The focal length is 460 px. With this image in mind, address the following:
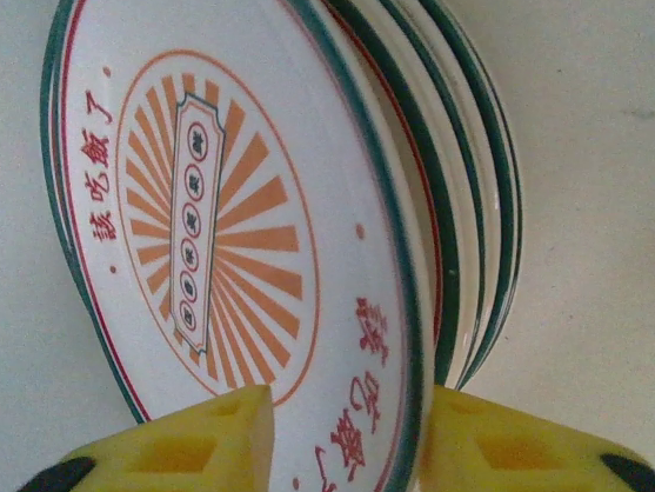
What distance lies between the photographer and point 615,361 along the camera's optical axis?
0.127m

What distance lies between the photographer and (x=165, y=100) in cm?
13.1

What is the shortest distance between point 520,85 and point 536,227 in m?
0.039

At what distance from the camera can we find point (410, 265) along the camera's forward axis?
7.8 centimetres

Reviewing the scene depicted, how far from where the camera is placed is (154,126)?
0.465 ft

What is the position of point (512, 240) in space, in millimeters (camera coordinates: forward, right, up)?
(116, 47, 1)

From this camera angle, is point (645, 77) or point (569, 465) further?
point (645, 77)

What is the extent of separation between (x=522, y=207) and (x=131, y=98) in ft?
0.401

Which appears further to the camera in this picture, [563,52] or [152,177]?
[152,177]

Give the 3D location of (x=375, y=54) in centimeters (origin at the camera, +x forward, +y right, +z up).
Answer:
(8.2, 0.9, 3.5)

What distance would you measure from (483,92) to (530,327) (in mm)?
74

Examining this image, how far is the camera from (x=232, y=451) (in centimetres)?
6.7

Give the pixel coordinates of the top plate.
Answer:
(229, 223)

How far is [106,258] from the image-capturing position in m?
0.207

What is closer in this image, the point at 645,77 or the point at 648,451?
the point at 645,77

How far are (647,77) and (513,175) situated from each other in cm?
3.5

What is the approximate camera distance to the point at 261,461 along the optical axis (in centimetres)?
8.4

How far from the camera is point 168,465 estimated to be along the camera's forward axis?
7.4 centimetres
